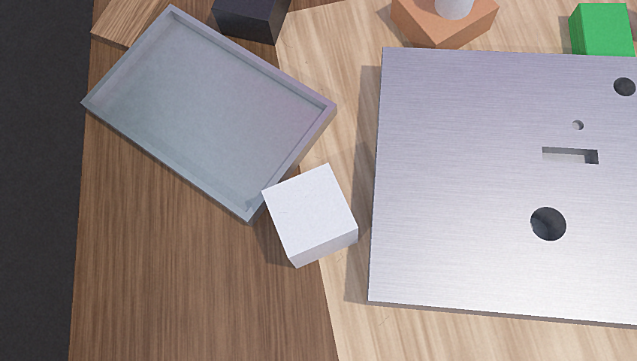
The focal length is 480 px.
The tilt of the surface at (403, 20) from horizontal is 90°.
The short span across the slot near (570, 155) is 0.01m.
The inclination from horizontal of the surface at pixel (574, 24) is 90°.
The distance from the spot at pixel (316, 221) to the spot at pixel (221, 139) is 0.13m.
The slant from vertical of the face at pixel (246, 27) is 0°.
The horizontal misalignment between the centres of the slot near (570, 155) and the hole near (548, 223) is 0.06m.
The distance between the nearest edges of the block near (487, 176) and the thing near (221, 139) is 0.03m.
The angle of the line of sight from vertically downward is 19°.
